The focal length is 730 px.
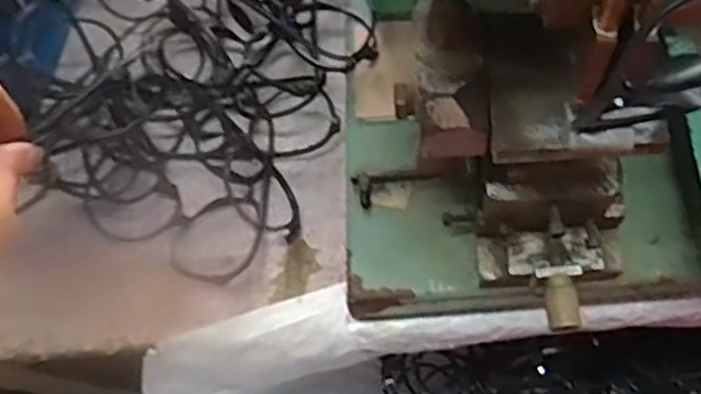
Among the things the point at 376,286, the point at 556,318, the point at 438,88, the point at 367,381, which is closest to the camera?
the point at 438,88

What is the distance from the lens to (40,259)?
1.662ft

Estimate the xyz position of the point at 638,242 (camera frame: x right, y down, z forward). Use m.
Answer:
(0.177, 0.029, 0.431)

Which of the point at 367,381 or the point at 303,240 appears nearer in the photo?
the point at 303,240

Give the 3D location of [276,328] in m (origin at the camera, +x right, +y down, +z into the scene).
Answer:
(-0.042, 0.079, 0.476)

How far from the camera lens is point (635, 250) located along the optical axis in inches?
16.96

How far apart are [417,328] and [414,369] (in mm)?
156

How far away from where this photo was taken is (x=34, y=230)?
50.6cm

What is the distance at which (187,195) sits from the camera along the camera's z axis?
1.676 ft

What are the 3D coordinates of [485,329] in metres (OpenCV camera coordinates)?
(0.087, 0.084, 0.466)

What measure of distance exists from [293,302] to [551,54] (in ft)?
0.781

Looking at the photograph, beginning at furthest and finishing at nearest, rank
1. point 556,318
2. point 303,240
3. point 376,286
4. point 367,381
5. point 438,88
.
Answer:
point 367,381 → point 303,240 → point 376,286 → point 556,318 → point 438,88

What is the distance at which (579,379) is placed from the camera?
1.960 ft

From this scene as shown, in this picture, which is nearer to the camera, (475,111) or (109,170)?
(475,111)

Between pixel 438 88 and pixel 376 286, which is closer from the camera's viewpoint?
pixel 438 88

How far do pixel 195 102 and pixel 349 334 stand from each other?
18.8 centimetres

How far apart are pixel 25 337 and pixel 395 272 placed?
22.9cm

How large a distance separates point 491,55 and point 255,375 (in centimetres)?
28.4

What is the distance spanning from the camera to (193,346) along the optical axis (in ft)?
1.581

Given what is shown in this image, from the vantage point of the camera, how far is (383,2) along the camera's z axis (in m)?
0.245

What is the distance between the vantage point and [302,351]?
0.483 metres

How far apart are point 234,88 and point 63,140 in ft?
0.364

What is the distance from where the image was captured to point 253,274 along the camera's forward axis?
1.607ft
